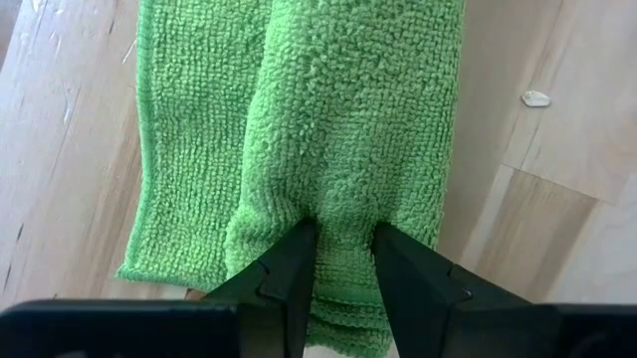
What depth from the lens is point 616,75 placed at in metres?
0.099

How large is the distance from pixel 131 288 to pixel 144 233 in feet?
0.090

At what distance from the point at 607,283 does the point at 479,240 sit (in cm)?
4.5

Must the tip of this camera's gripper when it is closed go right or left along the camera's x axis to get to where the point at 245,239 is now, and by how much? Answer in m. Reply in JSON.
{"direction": "left", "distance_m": 0.035}

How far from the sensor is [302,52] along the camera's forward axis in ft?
0.285

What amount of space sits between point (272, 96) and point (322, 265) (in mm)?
55

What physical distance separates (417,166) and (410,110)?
17 millimetres

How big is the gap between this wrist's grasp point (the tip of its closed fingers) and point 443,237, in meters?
0.032

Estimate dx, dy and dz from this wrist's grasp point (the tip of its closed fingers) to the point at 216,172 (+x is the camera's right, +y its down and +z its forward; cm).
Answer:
(-4.8, -2.3, 0.7)

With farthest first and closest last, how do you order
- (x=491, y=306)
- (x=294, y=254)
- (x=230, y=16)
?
(x=230, y=16)
(x=294, y=254)
(x=491, y=306)

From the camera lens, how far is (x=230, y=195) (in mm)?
117

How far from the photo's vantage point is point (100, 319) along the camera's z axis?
0.035 metres

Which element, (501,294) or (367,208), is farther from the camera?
(367,208)

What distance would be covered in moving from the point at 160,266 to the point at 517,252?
5.05 inches

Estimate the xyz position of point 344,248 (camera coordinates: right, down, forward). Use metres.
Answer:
(0.008, 0.021, 0.104)

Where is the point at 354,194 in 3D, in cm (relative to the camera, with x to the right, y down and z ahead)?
(1.0, 0.4, 9.7)

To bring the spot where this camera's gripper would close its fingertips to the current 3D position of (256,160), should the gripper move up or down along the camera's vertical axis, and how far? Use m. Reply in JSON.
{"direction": "up", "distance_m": 0.025}

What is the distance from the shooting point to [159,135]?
0.376 ft

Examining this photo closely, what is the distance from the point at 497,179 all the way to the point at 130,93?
13.3 centimetres

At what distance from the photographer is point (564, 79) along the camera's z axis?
10.0cm

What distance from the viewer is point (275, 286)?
6.3 centimetres

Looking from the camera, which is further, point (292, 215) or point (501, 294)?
point (292, 215)

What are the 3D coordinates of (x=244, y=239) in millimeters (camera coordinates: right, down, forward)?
(-25, 18, 104)

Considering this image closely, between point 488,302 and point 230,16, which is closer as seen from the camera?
point 488,302

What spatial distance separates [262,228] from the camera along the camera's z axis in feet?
0.333

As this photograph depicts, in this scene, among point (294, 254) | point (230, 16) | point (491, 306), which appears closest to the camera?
point (491, 306)

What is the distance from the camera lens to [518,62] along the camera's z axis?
0.331ft
